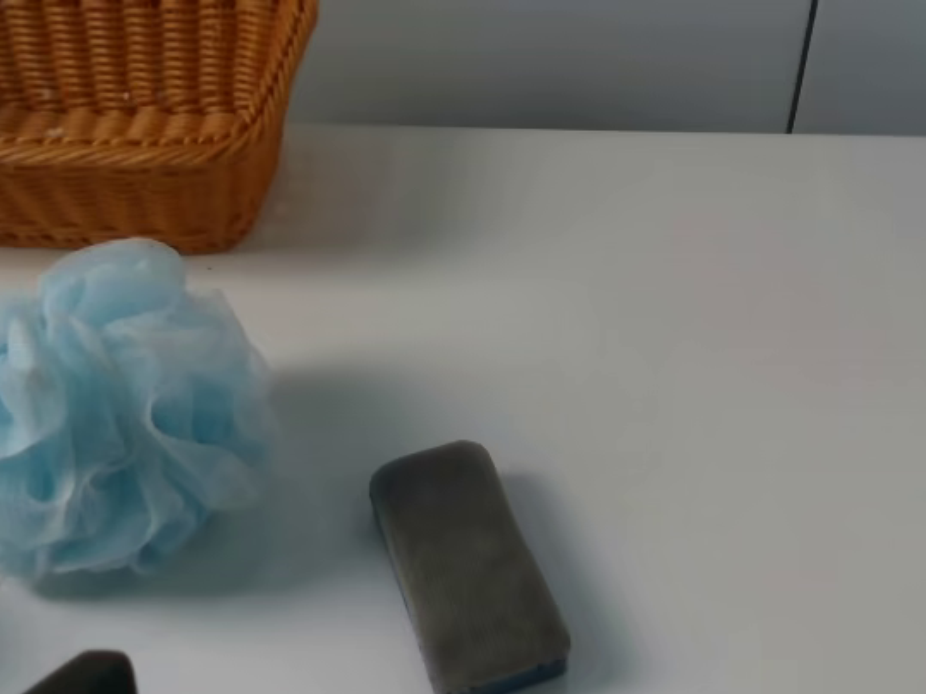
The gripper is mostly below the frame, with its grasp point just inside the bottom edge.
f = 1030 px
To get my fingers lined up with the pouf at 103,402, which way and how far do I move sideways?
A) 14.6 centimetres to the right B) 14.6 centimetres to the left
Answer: B)
